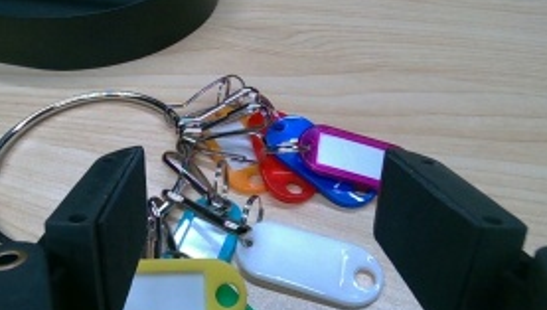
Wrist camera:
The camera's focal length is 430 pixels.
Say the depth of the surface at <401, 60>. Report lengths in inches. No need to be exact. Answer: The camera is 9 inches from the surface at <401, 60>.
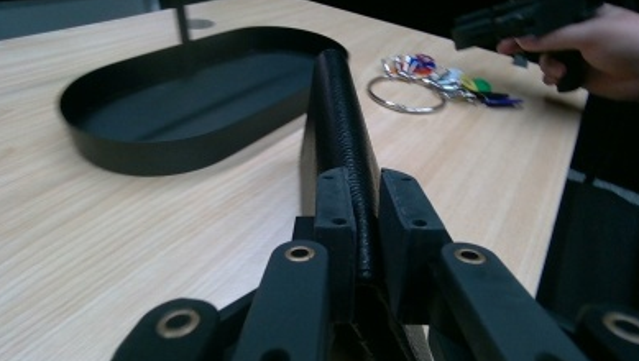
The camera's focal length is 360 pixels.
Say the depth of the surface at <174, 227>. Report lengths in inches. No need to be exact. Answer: The camera is 9 inches from the surface at <174, 227>.
